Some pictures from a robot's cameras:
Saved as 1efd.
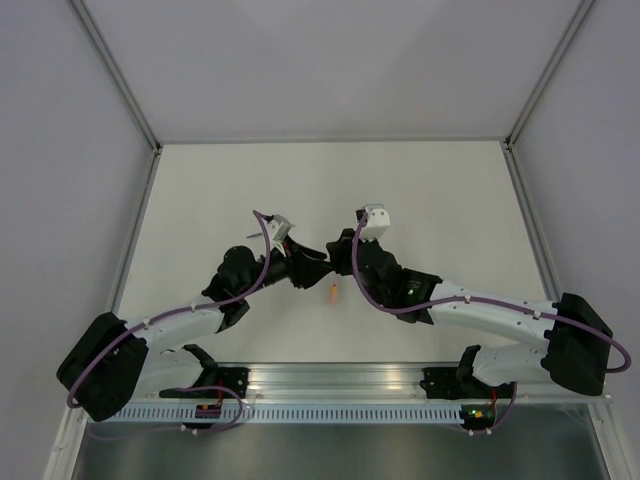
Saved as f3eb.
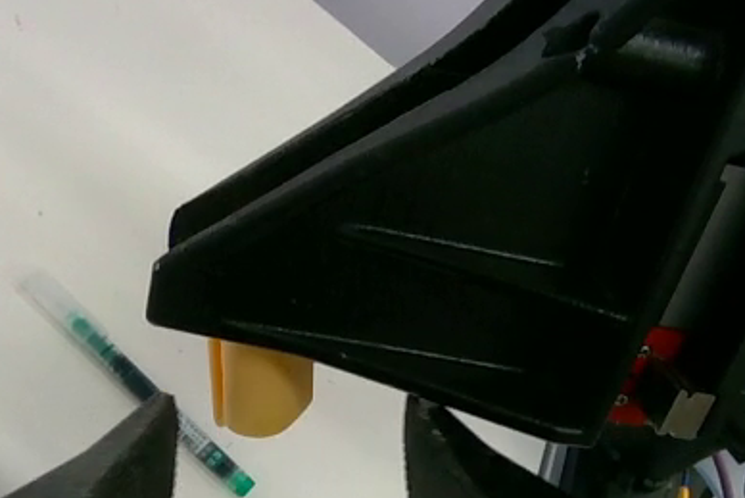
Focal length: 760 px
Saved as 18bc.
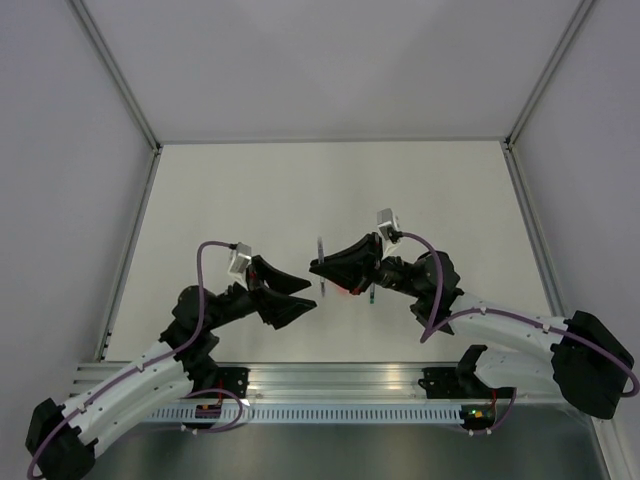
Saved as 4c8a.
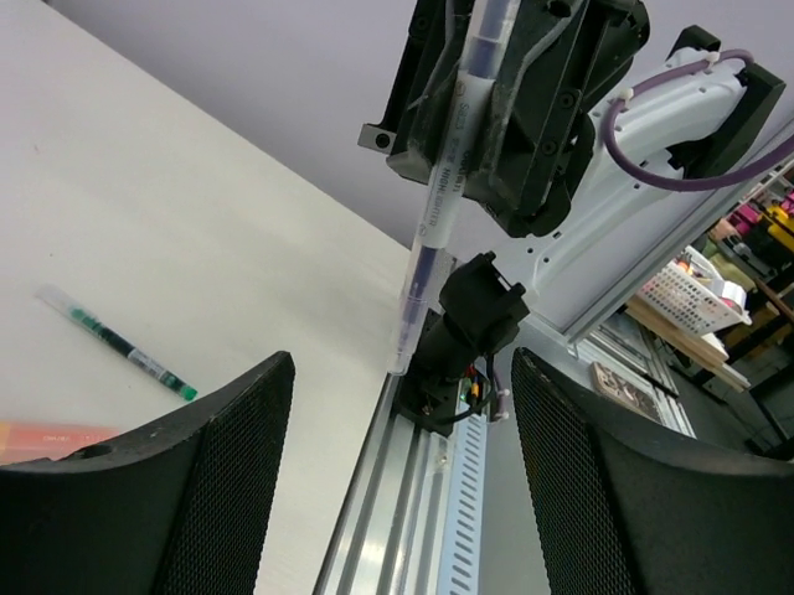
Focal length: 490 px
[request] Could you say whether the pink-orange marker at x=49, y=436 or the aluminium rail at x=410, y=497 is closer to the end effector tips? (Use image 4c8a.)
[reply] the pink-orange marker
